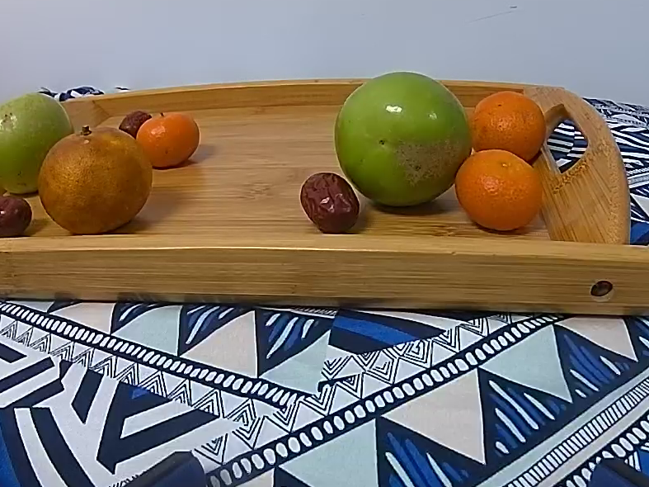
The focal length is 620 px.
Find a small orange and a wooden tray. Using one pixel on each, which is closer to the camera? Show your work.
Small orange: pixel (499, 193), depth: about 23.7 cm
Wooden tray: pixel (563, 261), depth: about 19.9 cm
Depths: 19.9 < 23.7
Closer to the camera: wooden tray
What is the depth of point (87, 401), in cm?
18.0
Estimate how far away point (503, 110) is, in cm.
29.7
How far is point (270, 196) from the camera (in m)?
0.282
